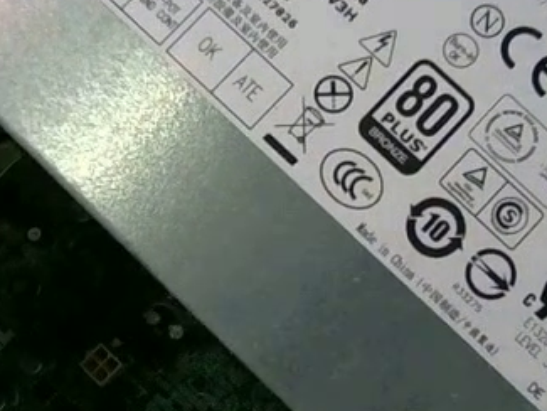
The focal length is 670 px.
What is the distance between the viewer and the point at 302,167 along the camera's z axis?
0.259 ft

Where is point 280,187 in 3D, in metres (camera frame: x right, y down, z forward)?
(0.001, -0.002, 0.079)

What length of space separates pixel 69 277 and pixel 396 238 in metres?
0.165

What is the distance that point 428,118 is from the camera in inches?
3.13

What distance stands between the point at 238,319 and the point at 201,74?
0.029 m

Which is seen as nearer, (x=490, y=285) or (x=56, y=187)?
(x=490, y=285)

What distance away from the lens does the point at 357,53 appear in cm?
8.1

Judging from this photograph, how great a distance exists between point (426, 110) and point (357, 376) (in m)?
0.032

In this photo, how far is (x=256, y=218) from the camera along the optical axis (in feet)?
0.256

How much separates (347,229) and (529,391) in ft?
0.092

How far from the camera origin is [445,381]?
0.074 m

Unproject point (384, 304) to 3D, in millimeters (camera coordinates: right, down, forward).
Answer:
(13, 11, 76)

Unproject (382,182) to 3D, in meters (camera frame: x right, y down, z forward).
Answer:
(0.013, -0.003, 0.078)

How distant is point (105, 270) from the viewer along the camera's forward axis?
0.722ft

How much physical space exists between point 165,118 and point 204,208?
0.45 inches

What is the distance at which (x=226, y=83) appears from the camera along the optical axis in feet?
0.265

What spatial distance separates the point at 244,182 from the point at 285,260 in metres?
0.010

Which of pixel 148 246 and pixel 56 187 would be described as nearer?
pixel 148 246

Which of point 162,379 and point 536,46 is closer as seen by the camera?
point 536,46

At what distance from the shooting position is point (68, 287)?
219 mm

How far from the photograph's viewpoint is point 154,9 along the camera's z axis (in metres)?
0.082
